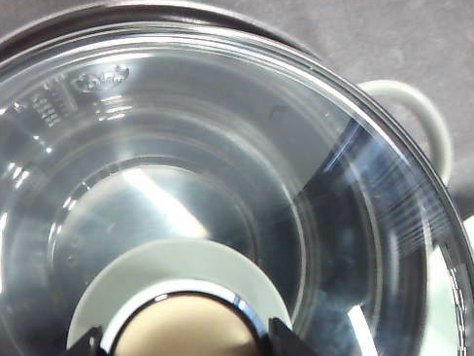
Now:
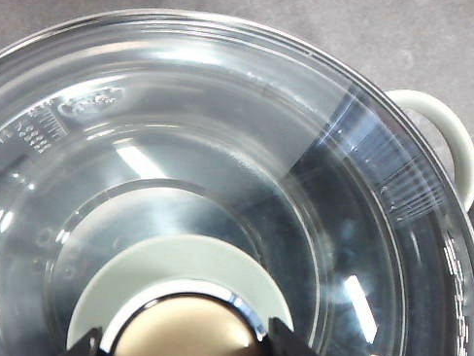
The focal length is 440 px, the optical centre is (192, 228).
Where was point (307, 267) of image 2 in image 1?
[293, 246]
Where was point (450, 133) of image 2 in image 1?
[428, 122]
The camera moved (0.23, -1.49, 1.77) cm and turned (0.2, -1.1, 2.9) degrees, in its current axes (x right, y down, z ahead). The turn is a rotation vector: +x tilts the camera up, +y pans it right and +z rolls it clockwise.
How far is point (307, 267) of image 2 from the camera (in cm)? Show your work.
Match in image 1: (293, 246)
Lens distortion: small
With the camera's turn undone = (293, 246) rotated by (-0.2, 1.1, -2.9) degrees = (303, 242)
Parallax in y = 242 - 267 = -25 px
Pixels from centre = 242 - 228 = 14 px
Depth = (focal length · move down - pixels from centre · move ahead) / parallax = (440 · (-1.49) - 14 · 1.77) / (-25) = (-655.6 - 24.78) / (-25) = -680.38 / (-25) = 27.2 cm
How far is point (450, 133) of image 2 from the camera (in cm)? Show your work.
Match in image 1: (428, 122)
Lens distortion: small
With the camera's turn undone = (428, 122) rotated by (-0.2, 1.1, -2.9) degrees = (433, 110)
Parallax in y = 110 - 133 = -23 px
Pixels from centre = 110 - 228 = -118 px
Depth = (focal length · move down - pixels from centre · move ahead) / parallax = (440 · (-1.49) - (-118) · 1.77) / (-23) = (-655.6 - (-208.86)) / (-23) = -446.74 / (-23) = 19.4 cm
